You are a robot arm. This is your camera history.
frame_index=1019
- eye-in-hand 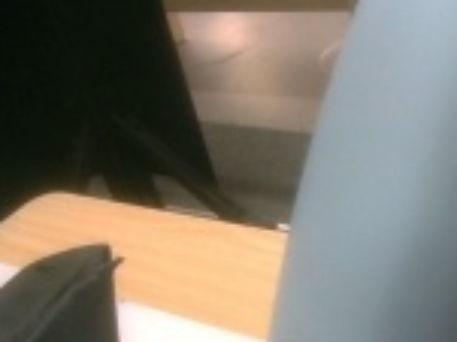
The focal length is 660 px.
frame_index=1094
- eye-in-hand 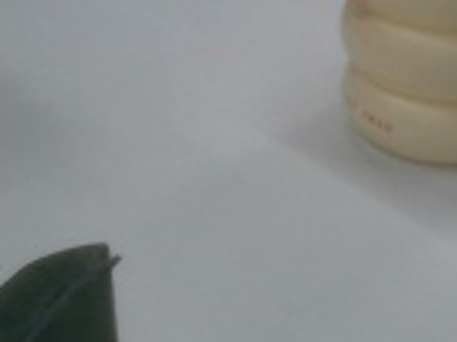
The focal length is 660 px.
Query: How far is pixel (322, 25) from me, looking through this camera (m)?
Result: about 0.44 m
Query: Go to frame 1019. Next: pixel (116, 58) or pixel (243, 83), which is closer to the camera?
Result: pixel (116, 58)
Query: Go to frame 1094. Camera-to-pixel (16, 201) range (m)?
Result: about 0.32 m
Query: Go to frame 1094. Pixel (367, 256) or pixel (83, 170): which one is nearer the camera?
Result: pixel (367, 256)
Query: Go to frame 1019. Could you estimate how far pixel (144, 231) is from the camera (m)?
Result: about 0.47 m
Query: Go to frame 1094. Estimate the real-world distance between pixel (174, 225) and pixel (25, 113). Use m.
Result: about 0.14 m
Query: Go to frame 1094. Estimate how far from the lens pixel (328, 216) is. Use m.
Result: about 0.28 m
